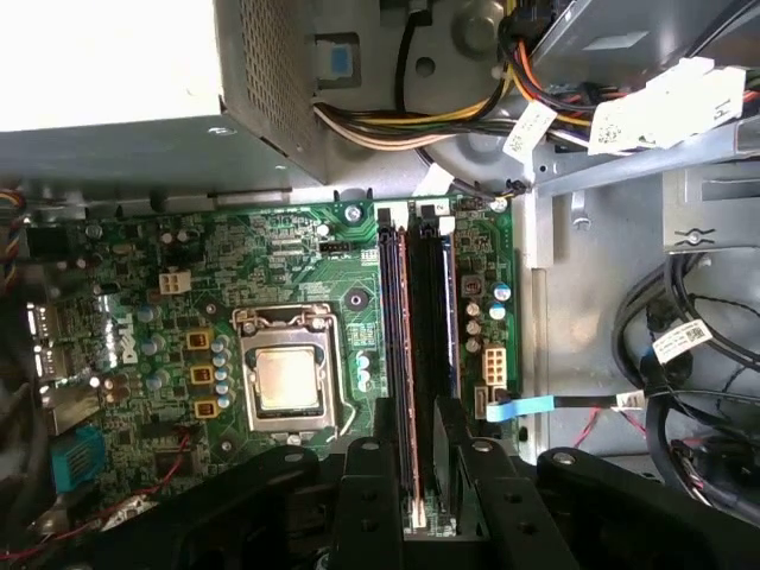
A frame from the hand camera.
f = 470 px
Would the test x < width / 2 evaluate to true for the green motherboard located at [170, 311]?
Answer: Yes.
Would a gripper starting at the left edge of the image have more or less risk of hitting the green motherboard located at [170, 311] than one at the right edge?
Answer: More.
